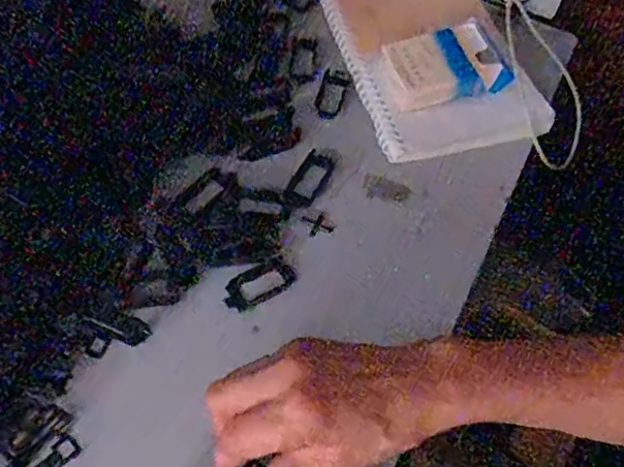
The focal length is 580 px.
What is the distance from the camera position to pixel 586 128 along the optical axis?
1.598ft

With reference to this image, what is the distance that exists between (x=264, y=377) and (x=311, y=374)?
0.025 meters

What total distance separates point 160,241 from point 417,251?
0.190 m

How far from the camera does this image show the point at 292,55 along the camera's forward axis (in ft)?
1.667

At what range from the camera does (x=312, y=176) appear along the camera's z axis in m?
0.451

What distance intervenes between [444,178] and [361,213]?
0.248 ft

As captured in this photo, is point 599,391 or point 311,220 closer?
point 599,391

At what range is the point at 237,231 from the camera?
1.405 ft

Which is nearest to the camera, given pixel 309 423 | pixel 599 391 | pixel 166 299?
pixel 309 423

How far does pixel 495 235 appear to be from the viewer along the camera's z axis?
43.8 centimetres

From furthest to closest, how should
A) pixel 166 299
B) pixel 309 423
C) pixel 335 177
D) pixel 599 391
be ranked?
1. pixel 335 177
2. pixel 166 299
3. pixel 599 391
4. pixel 309 423

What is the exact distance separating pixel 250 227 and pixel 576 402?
0.804 feet

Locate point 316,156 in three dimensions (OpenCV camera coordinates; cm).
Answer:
(0.4, -6.1, 46.0)

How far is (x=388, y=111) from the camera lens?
47.1 cm

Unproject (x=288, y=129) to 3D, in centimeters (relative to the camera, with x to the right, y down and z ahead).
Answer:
(-1.9, -8.4, 46.9)

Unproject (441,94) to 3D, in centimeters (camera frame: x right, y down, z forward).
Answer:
(10.3, -11.1, 46.4)

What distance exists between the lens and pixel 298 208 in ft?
1.420

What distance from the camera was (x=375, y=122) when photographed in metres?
0.474

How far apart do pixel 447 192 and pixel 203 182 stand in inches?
7.50

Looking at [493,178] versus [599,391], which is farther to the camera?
[493,178]

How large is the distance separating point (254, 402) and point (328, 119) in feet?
0.836

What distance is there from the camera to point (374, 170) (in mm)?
457

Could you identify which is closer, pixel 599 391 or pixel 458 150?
pixel 599 391
